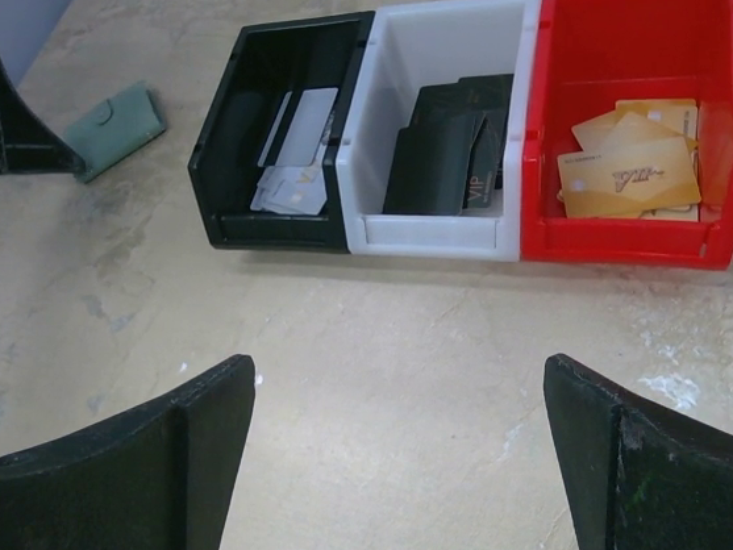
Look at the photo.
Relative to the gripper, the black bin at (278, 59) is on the left.
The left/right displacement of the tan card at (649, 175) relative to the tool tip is 17.0 cm to the right.
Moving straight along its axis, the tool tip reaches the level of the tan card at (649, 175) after 21.0 cm.
